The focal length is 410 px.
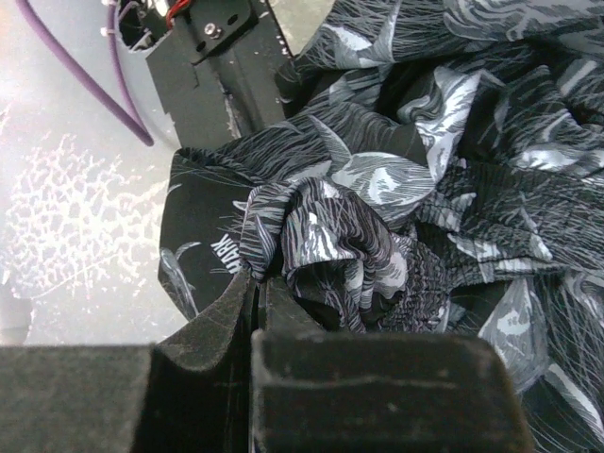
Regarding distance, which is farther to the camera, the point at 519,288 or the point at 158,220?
the point at 158,220

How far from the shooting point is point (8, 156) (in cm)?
47.8

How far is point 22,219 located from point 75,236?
0.108 metres

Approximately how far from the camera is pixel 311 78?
0.765 feet

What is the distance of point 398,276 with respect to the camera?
148 millimetres

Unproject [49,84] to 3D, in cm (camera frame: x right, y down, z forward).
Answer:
(-28.7, -16.1, 44.5)

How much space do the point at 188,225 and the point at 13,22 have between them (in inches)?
20.43

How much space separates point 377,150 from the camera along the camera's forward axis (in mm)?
186

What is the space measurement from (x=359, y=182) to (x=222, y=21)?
8.94 inches

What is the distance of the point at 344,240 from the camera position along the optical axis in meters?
0.122

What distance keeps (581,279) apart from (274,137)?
172mm

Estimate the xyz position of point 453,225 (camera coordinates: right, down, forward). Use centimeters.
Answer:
(8.2, -0.1, 22.8)

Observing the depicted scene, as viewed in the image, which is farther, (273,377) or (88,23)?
(88,23)

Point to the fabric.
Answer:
(438, 189)

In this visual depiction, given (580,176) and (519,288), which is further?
(519,288)

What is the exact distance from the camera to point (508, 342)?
0.742ft

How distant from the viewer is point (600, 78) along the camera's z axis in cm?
17.7

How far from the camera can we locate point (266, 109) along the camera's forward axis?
0.311 metres
